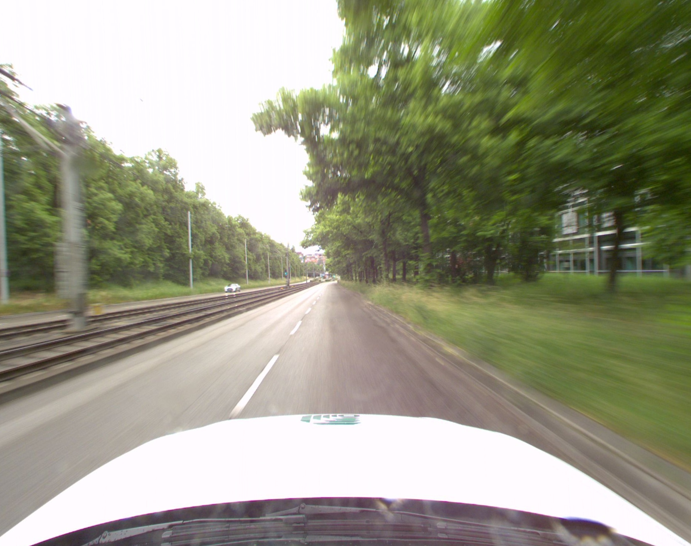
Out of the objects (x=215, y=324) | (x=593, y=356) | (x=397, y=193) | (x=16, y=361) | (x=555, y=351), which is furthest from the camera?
(x=397, y=193)

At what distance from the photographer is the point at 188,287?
156ft

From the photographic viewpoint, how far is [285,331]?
10375 mm

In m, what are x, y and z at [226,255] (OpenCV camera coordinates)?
(-22.06, -3.22, 65.44)

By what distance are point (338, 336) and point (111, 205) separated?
2938cm

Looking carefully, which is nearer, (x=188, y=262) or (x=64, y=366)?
(x=64, y=366)

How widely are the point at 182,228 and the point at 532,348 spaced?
5204cm

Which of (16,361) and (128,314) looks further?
(128,314)

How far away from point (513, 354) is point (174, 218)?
51.7 meters

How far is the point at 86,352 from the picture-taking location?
7.27m

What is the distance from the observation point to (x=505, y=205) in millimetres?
13560

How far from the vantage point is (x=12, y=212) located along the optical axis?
21497 millimetres

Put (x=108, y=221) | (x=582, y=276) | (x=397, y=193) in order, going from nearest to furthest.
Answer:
(x=397, y=193) < (x=582, y=276) < (x=108, y=221)

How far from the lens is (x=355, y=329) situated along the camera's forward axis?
1072 cm

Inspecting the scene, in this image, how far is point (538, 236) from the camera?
23.7 meters

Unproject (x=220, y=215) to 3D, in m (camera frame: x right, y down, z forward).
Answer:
(-25.51, -11.35, 71.89)

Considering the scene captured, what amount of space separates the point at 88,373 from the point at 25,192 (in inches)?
1001

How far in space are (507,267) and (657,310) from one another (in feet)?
78.7

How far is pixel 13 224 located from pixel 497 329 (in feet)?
94.1

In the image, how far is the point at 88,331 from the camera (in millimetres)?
10819

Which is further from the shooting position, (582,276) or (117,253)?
(117,253)

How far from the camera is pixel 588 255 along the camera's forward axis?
22.1m

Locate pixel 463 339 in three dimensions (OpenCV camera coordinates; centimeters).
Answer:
(186, 104, 585)
